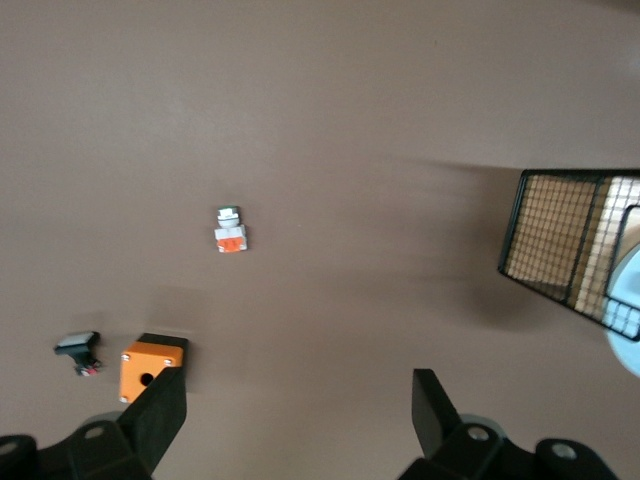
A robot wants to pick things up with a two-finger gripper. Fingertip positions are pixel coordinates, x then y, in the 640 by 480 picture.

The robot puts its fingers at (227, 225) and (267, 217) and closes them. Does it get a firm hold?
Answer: No

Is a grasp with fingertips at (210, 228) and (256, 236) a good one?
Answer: Yes

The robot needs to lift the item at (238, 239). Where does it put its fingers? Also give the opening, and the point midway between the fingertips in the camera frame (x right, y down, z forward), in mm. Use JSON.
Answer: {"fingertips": [[211, 231], [252, 225]], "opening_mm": 58, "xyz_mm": [-130, -23, 555]}

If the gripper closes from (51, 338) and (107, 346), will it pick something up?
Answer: Yes

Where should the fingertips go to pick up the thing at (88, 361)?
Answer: [[76, 327], [86, 378]]

